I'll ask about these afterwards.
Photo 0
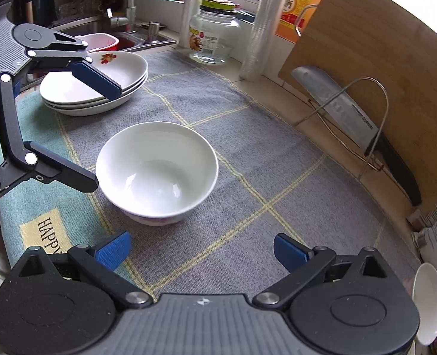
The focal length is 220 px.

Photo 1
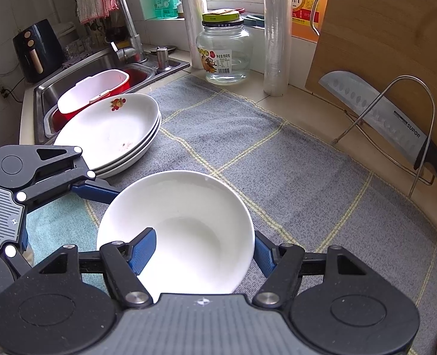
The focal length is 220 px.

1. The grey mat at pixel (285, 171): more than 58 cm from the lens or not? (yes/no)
No.
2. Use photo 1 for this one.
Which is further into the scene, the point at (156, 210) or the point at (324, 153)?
The point at (324, 153).
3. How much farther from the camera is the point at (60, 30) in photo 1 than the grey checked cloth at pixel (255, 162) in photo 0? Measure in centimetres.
55.6 cm.
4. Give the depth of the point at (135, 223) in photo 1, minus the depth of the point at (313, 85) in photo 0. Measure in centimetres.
-16.4 cm.
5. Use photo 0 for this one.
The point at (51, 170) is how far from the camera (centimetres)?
Roughly 9.9 cm.
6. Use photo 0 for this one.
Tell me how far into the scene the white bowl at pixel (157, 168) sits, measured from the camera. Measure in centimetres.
Roughly 22.2 cm.
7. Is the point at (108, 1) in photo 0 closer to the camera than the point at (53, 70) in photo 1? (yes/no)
Yes.
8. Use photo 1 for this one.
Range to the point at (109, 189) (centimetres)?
Roughly 14.8 cm.
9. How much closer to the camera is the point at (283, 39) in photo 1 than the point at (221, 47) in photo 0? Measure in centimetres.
11.7 cm.
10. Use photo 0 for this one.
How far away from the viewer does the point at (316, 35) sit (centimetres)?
Roughly 28.5 cm.
